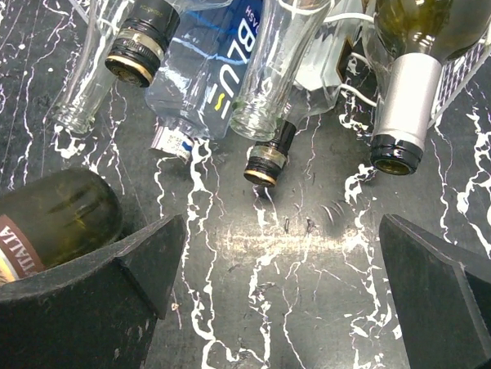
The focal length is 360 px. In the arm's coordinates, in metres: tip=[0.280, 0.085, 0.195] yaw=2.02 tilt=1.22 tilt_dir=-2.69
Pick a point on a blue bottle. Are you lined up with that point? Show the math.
Blue bottle: at (192, 91)
Where the gripper would land if lowered straight down: (286, 265)
Error right in the image ≈ -0.074 m
Error up in the image ≈ 0.134 m
Image right, in the arm's axes = (cos(yaw), sin(yaw)) = (cos(2.02), sin(2.02)) = (-0.434, 0.901)
Image up, in the arm's axes = (-sin(yaw), cos(yaw)) = (-0.901, -0.434)
Move = error right × image right + error up × image up = -0.074 × (-0.434, 0.901) + 0.134 × (-0.901, -0.434) = (-0.089, -0.125) m
Target = tip + move = (0.280, 0.085) + (-0.089, -0.125) = (0.191, -0.040) m
Distance to move = √((-0.089)² + (-0.125)²) = 0.153 m
Lined up (within 0.02 m)? 0.153 ≥ 0.02, so no
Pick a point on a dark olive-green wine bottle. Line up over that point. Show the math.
Dark olive-green wine bottle: at (43, 225)
Where the gripper would land if lowered straight down: (286, 265)
Error right in the image ≈ -0.163 m
Error up in the image ≈ 0.019 m
Image right, in the arm's axes = (cos(yaw), sin(yaw)) = (cos(2.02), sin(2.02)) = (-0.434, 0.901)
Image up, in the arm's axes = (-sin(yaw), cos(yaw)) = (-0.901, -0.434)
Move = error right × image right + error up × image up = -0.163 × (-0.434, 0.901) + 0.019 × (-0.901, -0.434) = (0.054, -0.155) m
Target = tip + move = (0.280, 0.085) + (0.054, -0.155) = (0.334, -0.070) m
Distance to move = √(0.054² + (-0.155)²) = 0.164 m
Already lined up (within 0.02 m)? 0.164 ≥ 0.02, so no
